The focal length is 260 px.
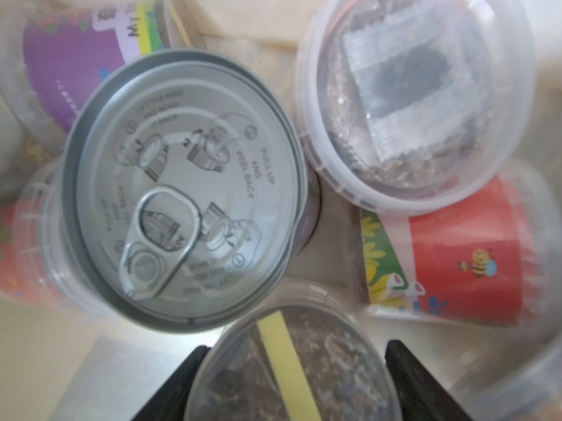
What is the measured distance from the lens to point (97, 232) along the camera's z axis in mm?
83

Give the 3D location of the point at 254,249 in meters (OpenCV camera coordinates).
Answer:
(-0.008, 0.011, 0.080)

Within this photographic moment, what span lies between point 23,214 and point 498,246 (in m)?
0.17

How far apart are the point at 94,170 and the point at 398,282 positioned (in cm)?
10.1

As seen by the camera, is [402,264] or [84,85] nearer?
[402,264]

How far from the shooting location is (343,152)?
0.08 meters

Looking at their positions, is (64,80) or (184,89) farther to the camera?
(64,80)

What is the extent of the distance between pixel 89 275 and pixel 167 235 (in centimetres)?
2.4

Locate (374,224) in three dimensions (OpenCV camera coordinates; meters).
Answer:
(0.033, 0.004, 0.089)

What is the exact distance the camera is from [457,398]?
74 millimetres

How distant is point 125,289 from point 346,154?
7.4 cm

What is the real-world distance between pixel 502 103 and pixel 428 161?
0.084 ft

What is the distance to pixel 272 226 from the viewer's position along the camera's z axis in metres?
0.08

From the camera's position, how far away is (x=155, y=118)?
0.08 meters

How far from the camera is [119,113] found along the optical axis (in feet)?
0.26

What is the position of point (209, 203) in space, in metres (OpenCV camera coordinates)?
(-0.021, -0.002, 0.079)

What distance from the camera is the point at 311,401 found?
0.212 ft

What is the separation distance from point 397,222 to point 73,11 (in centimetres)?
15.4

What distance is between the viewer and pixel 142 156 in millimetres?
83

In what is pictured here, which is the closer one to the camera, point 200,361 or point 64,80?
point 200,361

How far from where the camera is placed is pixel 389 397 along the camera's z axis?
0.221 feet
